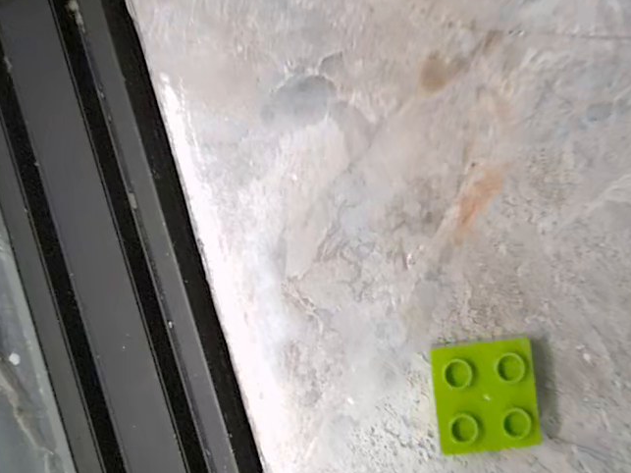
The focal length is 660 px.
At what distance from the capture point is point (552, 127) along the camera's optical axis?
224 mm

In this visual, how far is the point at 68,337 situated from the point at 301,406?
3.47 inches

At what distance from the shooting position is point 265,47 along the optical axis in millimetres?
243

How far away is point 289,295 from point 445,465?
3.09 inches

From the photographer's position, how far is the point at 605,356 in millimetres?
217

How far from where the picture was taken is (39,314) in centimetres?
24.8

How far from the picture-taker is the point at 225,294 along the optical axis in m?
0.240

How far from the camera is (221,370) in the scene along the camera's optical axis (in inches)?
9.41

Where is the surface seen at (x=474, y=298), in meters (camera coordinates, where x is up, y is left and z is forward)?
(-0.021, -0.056, 0.225)

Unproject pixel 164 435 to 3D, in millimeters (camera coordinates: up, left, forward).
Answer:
(-68, 53, 238)

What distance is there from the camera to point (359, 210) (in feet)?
0.766

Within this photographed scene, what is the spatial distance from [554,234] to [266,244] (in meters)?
0.100

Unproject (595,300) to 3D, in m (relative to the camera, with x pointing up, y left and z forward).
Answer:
(-0.021, -0.097, 0.218)

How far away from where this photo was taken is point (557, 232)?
0.222 m

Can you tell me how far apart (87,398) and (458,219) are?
0.146 meters

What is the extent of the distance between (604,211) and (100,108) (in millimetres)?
183

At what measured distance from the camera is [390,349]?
229 millimetres

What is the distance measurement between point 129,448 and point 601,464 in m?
0.167
